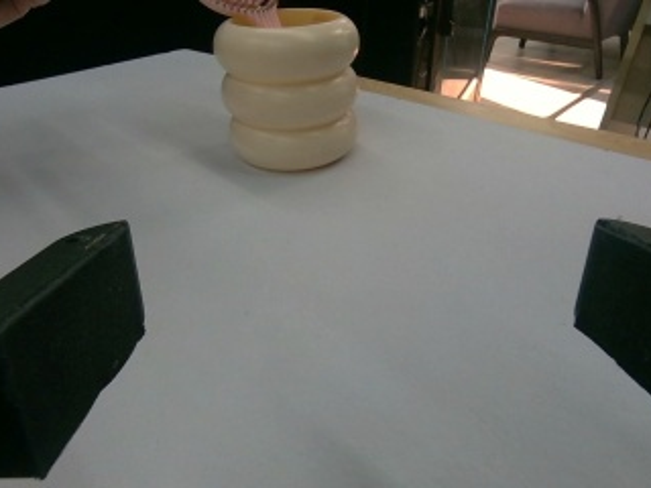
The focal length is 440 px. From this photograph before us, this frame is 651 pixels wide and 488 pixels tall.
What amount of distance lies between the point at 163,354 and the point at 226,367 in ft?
0.097

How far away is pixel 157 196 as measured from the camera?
0.308 metres

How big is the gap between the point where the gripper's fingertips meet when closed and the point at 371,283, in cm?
11.7

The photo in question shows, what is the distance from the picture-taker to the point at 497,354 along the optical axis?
18.7 cm

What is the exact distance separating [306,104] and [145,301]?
166 millimetres

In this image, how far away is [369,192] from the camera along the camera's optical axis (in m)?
0.306

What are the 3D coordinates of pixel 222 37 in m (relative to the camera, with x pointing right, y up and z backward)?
(-0.069, 0.138, -0.295)

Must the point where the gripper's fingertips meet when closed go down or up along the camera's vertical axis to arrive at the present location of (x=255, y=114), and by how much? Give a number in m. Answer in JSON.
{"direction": "up", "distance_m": 0.096}

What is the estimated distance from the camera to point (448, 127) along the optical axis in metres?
0.400

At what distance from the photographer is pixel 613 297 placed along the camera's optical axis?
7.4cm

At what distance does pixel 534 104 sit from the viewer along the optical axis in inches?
98.10

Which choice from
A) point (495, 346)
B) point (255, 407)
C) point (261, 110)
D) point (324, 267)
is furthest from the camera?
point (261, 110)

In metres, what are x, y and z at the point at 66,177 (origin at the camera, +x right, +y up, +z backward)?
(-0.197, 0.050, -0.335)

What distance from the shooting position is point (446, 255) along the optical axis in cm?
24.5

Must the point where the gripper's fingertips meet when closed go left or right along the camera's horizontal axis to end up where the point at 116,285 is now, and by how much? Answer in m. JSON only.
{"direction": "left", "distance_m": 0.047}

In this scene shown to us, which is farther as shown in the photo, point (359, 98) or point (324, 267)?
point (359, 98)

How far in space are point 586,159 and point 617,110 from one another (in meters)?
1.229

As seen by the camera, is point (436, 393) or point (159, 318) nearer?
point (436, 393)

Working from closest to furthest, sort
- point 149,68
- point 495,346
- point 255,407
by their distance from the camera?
1. point 255,407
2. point 495,346
3. point 149,68

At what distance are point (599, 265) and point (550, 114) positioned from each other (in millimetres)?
2631

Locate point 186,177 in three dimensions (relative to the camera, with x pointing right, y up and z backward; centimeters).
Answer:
(-10.4, 4.9, -33.0)

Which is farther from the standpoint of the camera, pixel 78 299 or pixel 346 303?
pixel 346 303

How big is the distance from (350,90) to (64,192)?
21.8cm

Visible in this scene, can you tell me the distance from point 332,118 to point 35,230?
20.7 centimetres

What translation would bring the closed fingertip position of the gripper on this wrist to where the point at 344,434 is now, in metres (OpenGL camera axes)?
(-0.002, -0.063, -0.048)

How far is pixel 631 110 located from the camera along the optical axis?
4.218 ft

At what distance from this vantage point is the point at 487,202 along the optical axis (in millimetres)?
290
